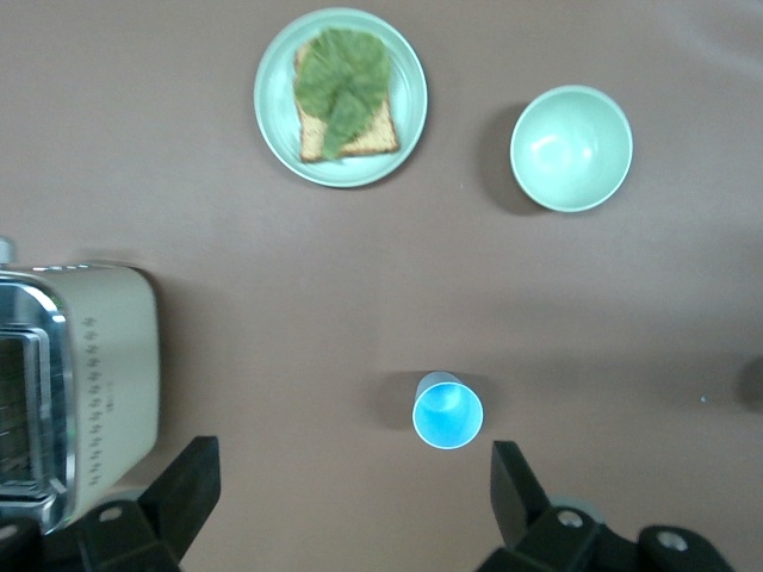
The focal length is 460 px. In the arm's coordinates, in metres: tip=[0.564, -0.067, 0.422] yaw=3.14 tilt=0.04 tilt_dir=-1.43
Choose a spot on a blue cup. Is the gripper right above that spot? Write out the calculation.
Blue cup: at (446, 408)
Going straight down, the gripper lands at: (379, 322)
Gap right in the image ≈ 0.080 m
Gap up in the image ≈ -0.106 m
Image right, in the arm's axes = (cos(yaw), sin(yaw)) = (cos(3.14), sin(3.14)) = (-1.000, 0.002)
Image up, in the arm's axes = (-sin(yaw), cos(yaw)) = (-0.002, -1.000)
Move = gap right × image right + gap up × image up = 0.080 × (-1.000, 0.002) + (-0.106) × (-0.002, -1.000) = (-0.080, 0.106) m
New position = tip + move = (0.564, -0.067) + (-0.080, 0.106) = (0.484, 0.039) m
Distance to move = √((-0.080)² + 0.106²) = 0.133 m
Lined up (within 0.02 m)? 0.133 ≥ 0.02, so no
